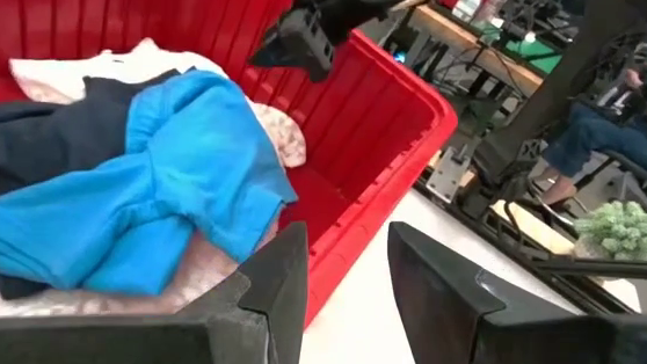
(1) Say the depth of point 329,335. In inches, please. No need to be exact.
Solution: From the viewpoint of this photo, point 329,335 is 17 in away.
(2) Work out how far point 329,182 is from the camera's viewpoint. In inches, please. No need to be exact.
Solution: Point 329,182 is at a depth of 22 in.
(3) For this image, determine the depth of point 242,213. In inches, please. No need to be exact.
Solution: In camera coordinates, point 242,213 has a depth of 13 in.
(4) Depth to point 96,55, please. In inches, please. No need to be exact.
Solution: Seen from the camera, point 96,55 lies at a depth of 19 in.
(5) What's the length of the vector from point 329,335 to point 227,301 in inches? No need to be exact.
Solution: A string stretched from point 329,335 to point 227,301 would measure 16 in.
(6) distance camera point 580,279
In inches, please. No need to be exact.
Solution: The distance from the camera to point 580,279 is 26 in.
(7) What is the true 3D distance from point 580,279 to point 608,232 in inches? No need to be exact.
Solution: The distance separating point 580,279 and point 608,232 is roughly 4 in.
